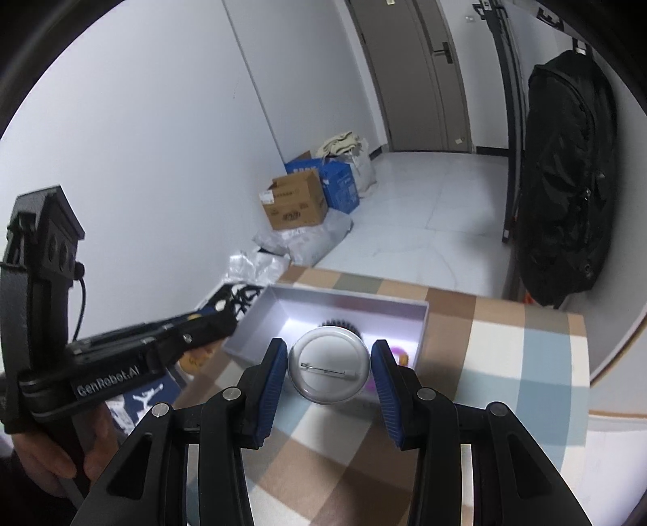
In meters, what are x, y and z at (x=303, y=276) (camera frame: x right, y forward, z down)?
(-0.040, 0.381, -0.008)

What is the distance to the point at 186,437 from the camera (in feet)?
0.204

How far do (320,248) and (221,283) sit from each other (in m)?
0.488

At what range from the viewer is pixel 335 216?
120.8 cm

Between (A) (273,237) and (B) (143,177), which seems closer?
(B) (143,177)

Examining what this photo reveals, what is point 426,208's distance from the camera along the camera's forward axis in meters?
1.247

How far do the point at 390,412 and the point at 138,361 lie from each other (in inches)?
4.00

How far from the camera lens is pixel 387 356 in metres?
0.102

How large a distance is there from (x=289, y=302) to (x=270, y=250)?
929 mm

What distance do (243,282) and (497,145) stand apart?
230.3cm

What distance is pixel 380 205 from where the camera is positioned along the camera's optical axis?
1.398 m

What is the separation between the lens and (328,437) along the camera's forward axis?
194 mm

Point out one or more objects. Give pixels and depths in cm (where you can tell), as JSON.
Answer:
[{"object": "box", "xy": [259, 316], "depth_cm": 27.2}, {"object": "hair tie", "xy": [342, 324]}, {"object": "round white pin badge", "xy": [330, 366], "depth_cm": 11.4}]

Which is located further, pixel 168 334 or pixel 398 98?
pixel 398 98

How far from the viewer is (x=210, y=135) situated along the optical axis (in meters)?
0.862

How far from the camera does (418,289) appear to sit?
0.984ft

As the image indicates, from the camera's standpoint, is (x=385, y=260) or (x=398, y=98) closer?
(x=385, y=260)

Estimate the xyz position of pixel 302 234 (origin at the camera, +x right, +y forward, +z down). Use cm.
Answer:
(-12.5, 111.2, -21.3)
